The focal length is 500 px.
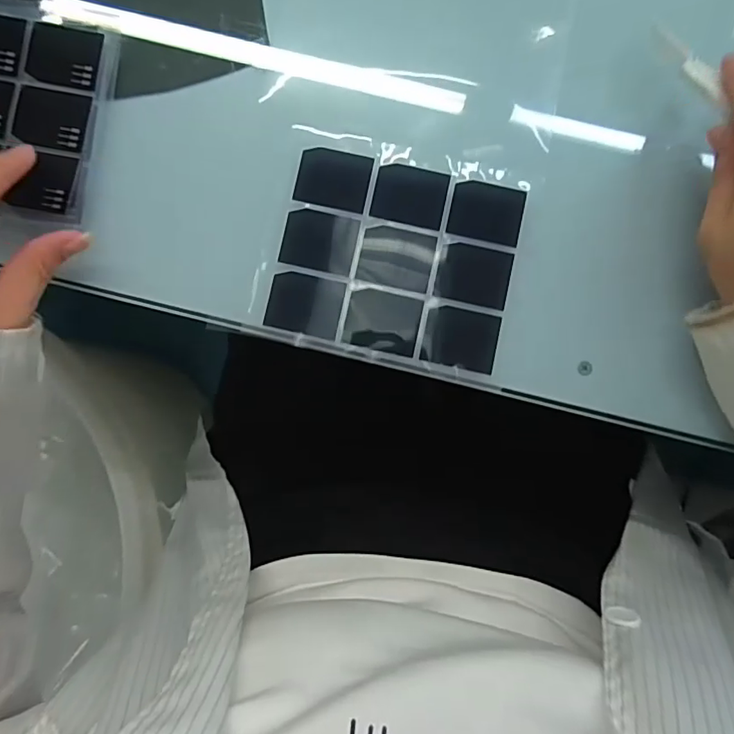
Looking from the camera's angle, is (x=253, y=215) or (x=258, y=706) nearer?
(x=258, y=706)

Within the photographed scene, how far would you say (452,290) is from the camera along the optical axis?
0.904 feet

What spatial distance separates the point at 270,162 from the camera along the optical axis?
0.875 feet

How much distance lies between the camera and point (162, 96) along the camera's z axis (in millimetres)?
261

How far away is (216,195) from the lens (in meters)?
0.269

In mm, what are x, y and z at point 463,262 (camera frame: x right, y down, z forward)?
(52, -60, 274)

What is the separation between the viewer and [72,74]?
255 mm

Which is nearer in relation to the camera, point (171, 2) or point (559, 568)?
point (559, 568)

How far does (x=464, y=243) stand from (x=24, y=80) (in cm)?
25.9

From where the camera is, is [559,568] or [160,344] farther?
[160,344]

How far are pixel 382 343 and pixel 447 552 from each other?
26.7cm

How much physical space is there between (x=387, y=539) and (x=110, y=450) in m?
0.266

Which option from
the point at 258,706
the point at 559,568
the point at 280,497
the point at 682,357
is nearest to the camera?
the point at 258,706

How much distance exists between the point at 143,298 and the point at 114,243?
0.034 m

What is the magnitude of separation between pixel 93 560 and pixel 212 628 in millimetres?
416

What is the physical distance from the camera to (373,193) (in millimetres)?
269

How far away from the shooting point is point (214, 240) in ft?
0.889

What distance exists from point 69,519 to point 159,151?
464mm

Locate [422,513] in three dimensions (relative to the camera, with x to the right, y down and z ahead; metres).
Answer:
(0.049, 0.130, 0.478)

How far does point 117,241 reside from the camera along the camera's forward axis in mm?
265

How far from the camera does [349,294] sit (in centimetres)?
27.1

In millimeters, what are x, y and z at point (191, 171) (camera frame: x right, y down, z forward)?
(-99, -111, 267)

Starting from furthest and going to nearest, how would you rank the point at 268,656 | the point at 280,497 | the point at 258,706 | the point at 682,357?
the point at 280,497 → the point at 682,357 → the point at 268,656 → the point at 258,706
